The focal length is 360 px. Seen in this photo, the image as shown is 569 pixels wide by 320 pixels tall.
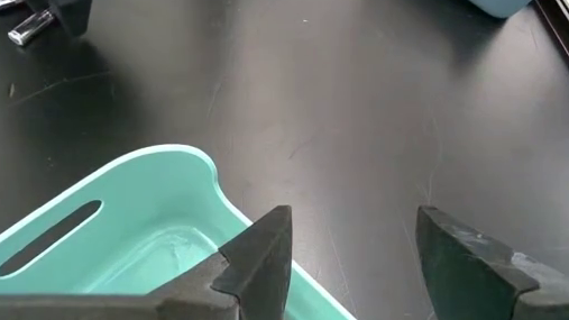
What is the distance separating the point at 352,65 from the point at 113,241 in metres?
0.244

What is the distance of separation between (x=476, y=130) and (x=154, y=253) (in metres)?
0.297

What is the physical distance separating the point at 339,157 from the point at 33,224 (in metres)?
0.207

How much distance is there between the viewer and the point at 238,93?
30.5 centimetres

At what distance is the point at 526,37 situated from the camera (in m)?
0.410

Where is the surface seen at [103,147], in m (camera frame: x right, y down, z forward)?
(-0.125, -0.009, 0.265)

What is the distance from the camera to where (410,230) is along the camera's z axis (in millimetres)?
286

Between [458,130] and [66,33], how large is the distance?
34.1 cm

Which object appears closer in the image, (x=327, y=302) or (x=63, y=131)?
(x=327, y=302)

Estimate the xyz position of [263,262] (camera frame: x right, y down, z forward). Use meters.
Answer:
(-0.004, 0.020, 0.074)

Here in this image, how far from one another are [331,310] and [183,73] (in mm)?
214

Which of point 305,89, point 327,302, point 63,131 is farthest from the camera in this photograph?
point 305,89

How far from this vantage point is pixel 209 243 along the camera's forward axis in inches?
9.41

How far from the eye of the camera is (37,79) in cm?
27.8

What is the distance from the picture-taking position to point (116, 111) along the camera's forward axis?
27.9 cm

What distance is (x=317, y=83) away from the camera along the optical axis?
0.323 meters

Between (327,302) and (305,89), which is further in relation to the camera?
(305,89)

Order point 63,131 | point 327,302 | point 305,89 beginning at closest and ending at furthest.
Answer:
point 327,302 < point 63,131 < point 305,89

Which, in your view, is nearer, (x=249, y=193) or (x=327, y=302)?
(x=327, y=302)

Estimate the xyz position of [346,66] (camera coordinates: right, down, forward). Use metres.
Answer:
(0.058, -0.087, 0.337)

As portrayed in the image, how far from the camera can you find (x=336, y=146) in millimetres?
302

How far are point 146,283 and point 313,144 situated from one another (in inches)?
6.12

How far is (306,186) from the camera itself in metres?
0.284
